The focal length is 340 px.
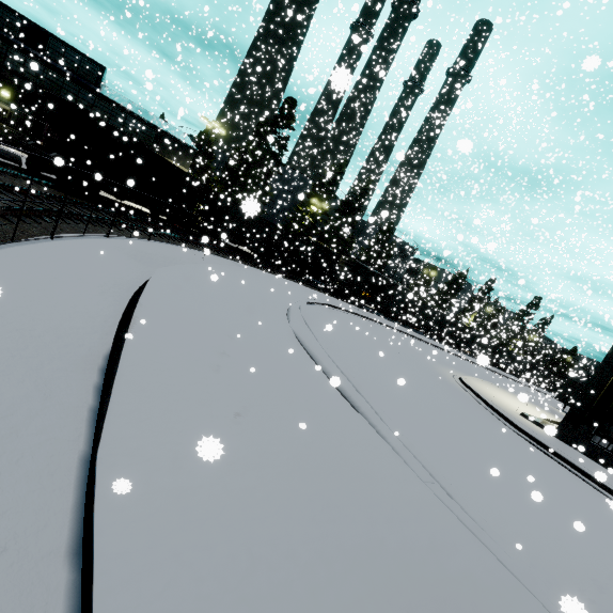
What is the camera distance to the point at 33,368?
4078 mm

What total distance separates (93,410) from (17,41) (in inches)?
1600

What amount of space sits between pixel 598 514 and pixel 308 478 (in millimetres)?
10565

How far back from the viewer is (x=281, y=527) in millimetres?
3337

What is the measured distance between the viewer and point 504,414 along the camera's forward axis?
54.9 ft

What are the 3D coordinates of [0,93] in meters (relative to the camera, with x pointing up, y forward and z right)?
(17.45, 28.07, -25.15)

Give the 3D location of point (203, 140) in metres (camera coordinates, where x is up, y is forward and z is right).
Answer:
(24.13, 50.37, -15.08)

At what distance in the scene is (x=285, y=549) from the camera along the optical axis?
3.11 m

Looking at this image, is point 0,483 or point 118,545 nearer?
point 118,545

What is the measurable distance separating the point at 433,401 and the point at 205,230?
81.5ft

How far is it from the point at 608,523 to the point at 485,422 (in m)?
5.18

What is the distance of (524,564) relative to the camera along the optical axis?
4800 mm

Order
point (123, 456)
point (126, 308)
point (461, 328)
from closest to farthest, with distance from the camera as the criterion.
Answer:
1. point (123, 456)
2. point (126, 308)
3. point (461, 328)

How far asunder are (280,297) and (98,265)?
412 inches

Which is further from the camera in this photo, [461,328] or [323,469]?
[461,328]

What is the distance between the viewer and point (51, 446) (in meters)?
3.31

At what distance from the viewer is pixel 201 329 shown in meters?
7.76

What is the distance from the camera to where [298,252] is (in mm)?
41936

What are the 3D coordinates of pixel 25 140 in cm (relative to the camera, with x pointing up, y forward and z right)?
(1440, 2965, -2451)

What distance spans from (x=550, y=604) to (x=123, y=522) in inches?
202

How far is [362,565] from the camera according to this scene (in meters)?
3.38

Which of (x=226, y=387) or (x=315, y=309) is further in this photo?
(x=315, y=309)

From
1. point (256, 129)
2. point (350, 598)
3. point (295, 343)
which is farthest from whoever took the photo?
point (256, 129)
